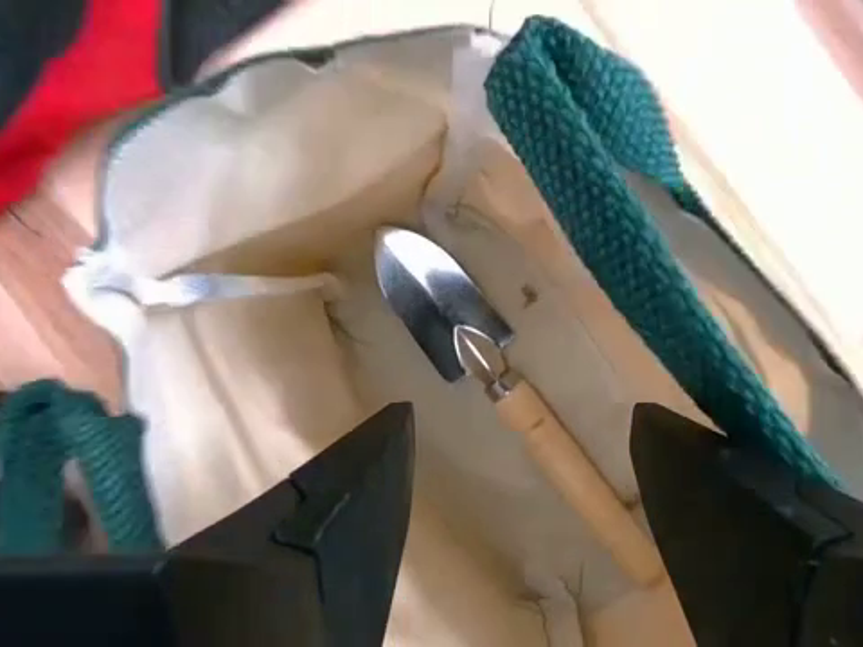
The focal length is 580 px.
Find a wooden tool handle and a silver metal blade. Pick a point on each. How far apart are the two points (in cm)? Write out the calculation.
Wooden tool handle: pixel (525, 414), depth ≈ 22.9 cm
Silver metal blade: pixel (428, 290), depth ≈ 22.6 cm
Difference across the image ≈ 6.2 cm
Depth difference = 22.9 - 22.6 = 0.3 cm
Total distance = √(difference across the image² + depth difference²) = √(6.2² + 0.3²) = 6.2 cm
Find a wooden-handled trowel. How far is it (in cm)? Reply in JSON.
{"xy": [461, 331], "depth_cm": 22.8}
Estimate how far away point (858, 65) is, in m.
0.231
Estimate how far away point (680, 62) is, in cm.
23.3
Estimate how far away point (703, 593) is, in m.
0.081
